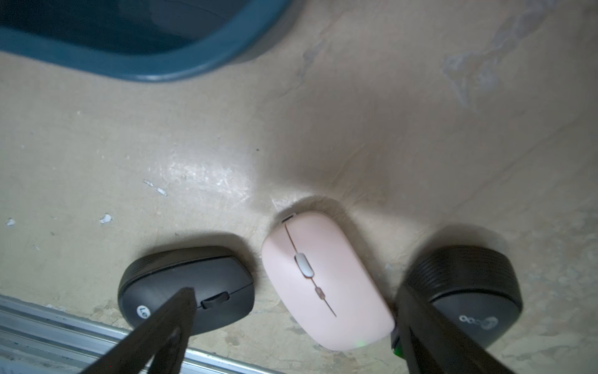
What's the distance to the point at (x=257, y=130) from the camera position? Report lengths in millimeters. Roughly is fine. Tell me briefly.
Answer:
It's about 122 millimetres away.
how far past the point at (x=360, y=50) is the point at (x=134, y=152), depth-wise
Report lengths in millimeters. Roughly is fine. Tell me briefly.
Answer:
28 millimetres behind.
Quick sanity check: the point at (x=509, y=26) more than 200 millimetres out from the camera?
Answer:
No.
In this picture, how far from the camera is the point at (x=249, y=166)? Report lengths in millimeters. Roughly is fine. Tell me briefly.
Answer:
That's 130 millimetres.
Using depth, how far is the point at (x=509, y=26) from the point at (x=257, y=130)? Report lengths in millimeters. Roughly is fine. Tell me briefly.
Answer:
Approximately 130 millimetres.
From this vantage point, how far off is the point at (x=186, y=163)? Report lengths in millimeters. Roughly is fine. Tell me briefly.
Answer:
It's about 133 millimetres away.
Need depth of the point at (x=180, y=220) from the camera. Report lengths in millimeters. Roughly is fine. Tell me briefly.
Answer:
Depth: 147 millimetres.
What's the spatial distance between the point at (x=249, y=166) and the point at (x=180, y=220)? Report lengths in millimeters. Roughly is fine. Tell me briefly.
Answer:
I'd say 64 millimetres.
